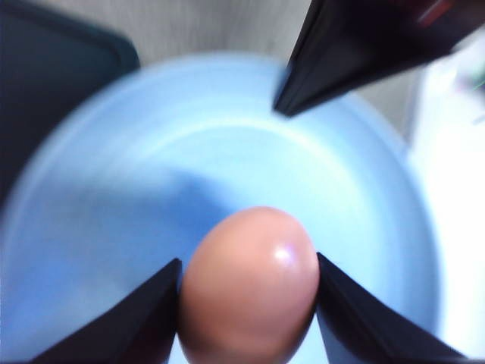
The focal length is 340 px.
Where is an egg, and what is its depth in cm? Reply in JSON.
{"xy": [250, 284], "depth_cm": 9.2}
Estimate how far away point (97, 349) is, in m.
0.071
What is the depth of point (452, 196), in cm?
26.9
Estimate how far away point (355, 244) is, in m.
0.213
